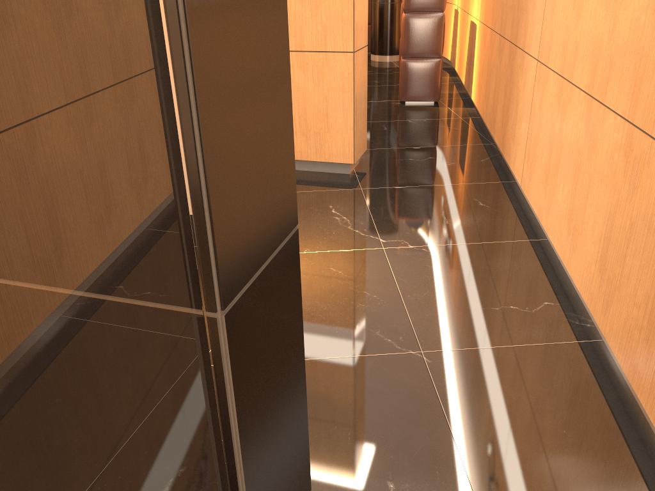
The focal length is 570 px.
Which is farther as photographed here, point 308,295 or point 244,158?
point 308,295

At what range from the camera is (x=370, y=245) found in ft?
11.0

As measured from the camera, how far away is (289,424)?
4.72 ft

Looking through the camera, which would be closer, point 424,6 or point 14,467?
point 14,467

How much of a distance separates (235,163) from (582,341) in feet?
6.63

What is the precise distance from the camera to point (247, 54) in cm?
98

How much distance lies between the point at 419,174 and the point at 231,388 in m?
3.61

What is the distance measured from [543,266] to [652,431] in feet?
4.00

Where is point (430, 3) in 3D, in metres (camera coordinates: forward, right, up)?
(6.21, 1.13, 2.65)

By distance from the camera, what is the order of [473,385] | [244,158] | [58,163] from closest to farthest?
1. [58,163]
2. [244,158]
3. [473,385]

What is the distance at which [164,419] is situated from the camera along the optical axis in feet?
2.70

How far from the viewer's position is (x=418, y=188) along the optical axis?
4176mm

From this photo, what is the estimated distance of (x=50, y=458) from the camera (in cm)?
54

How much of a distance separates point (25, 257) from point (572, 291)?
9.11 ft

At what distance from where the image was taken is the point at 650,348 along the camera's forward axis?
1894 millimetres

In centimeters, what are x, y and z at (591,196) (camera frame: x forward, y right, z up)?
(249, 116, 21)

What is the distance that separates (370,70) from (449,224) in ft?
19.9

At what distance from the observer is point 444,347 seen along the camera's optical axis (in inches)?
96.0

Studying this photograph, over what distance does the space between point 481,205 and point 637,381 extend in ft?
6.62

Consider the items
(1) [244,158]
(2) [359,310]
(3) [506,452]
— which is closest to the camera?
(1) [244,158]

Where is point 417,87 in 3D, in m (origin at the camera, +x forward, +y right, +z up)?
(6.62, 1.05, 1.84)

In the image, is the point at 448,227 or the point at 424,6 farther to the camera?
the point at 424,6

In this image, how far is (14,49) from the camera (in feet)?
1.56
